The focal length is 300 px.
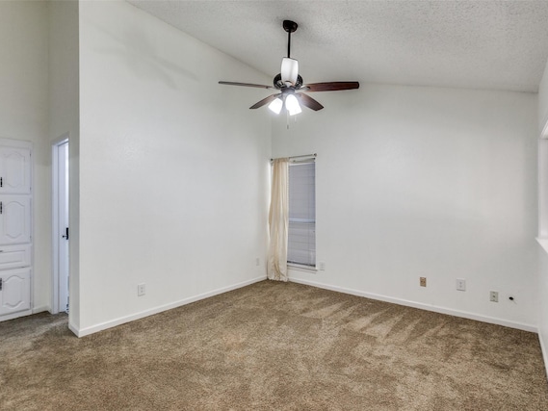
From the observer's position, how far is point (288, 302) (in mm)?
3785

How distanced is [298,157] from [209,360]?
10.1 ft

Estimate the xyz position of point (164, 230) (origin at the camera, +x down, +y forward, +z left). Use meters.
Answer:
(0.29, 3.50, 1.27)

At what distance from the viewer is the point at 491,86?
9.84 ft

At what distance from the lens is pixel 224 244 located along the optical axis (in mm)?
4225

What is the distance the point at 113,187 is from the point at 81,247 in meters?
0.65

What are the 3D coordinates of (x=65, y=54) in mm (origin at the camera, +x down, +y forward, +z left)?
(-1547, 3090, 2138)

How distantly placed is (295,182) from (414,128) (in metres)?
1.88

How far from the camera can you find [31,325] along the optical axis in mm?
3099

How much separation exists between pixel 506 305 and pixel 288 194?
297 centimetres

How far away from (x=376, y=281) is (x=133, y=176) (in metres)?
3.17

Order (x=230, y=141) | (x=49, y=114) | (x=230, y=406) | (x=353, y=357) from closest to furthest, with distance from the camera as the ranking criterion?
(x=230, y=406), (x=353, y=357), (x=49, y=114), (x=230, y=141)

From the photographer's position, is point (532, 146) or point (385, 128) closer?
point (532, 146)

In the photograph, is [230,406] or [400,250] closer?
[230,406]

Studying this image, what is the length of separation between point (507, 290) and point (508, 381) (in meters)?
1.23

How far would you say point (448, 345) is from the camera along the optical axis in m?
2.70

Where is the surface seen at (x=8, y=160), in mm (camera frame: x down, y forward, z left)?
(-486, 3240, 2856)

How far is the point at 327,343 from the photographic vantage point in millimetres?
2729

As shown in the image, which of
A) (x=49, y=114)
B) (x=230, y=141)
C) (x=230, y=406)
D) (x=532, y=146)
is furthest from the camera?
(x=230, y=141)

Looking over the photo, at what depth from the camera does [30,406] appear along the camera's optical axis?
1873 millimetres

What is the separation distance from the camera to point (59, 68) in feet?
10.5

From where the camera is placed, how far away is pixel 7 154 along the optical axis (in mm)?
3236

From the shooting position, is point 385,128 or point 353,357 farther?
point 385,128
